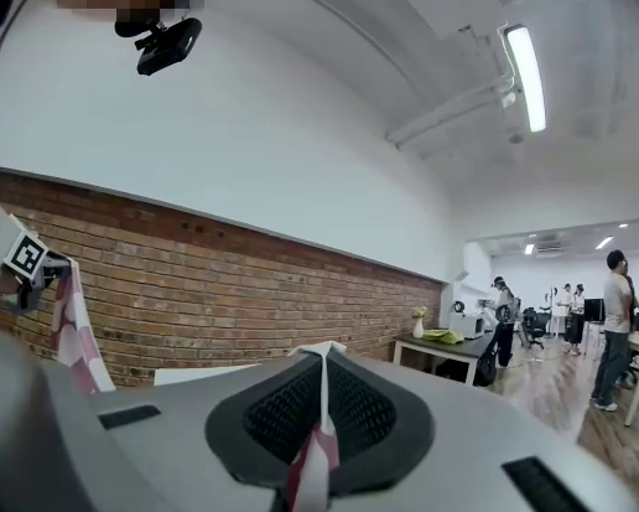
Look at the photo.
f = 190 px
Say which is more distant from the camera: point (406, 259) or point (458, 275).
point (458, 275)
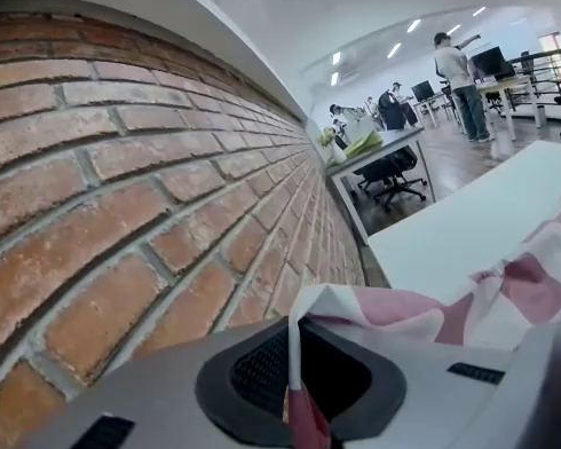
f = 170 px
Say which is more distant from the camera: point (411, 253) or point (372, 133).
point (372, 133)
